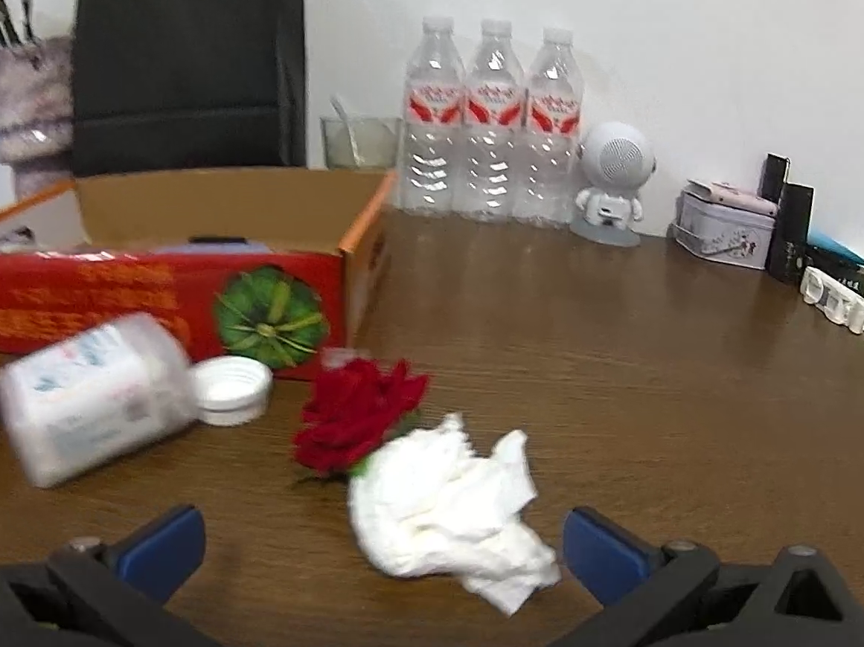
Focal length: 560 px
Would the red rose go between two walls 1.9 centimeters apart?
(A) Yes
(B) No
B
